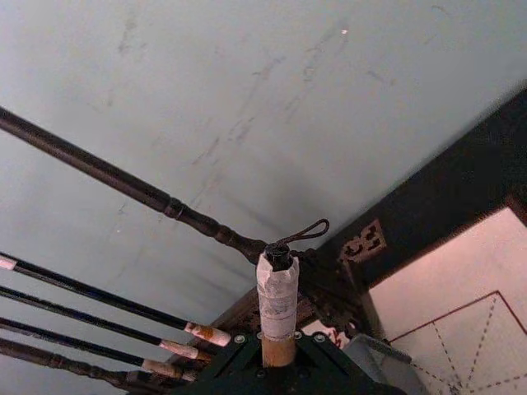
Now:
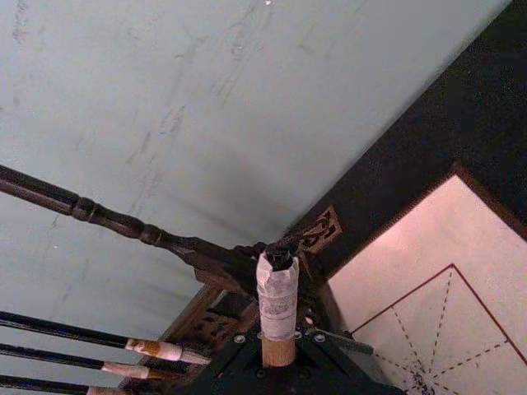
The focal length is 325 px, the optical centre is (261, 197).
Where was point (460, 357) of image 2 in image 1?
[499, 377]
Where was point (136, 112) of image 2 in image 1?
[210, 119]
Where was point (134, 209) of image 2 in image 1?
[192, 204]
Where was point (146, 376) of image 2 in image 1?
[195, 357]
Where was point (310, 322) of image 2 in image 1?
[353, 327]
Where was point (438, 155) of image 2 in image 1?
[491, 186]
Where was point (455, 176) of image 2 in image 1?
[508, 208]
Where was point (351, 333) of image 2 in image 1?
[389, 342]
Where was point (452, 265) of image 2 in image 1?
[497, 292]
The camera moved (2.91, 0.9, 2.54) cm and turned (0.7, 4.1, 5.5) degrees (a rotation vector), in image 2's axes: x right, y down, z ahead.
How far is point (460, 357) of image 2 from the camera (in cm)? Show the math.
In image 1: (499, 377)
Lens distortion: small
Without the rotation = (499, 377) rotated by (-0.7, -4.1, -5.5) degrees = (482, 352)
Parallax in x = 482 - 460 = 22 px
Pixels from centre = 482 - 261 = 221 px
Depth = (focal length * move right - pixels from centre * move ahead) / parallax = (325 * 2.91 - 221 * 2.54) / 22 = (945.75 - 561.34) / 22 = 384.41 / 22 = 17.5 cm
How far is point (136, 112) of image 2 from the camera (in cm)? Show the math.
In image 1: (210, 119)
Lens distortion: small
Without the rotation = (210, 119) rotated by (-0.7, -4.1, -5.5) degrees = (179, 128)
Parallax in x = 179 - 136 = 43 px
Pixels from centre = 179 - 261 = -82 px
Depth = (focal length * move right - pixels from centre * move ahead) / parallax = (325 * 2.91 - (-82) * 2.54) / 43 = (945.75 - (-208.28)) / 43 = 1154.03 / 43 = 26.8 cm
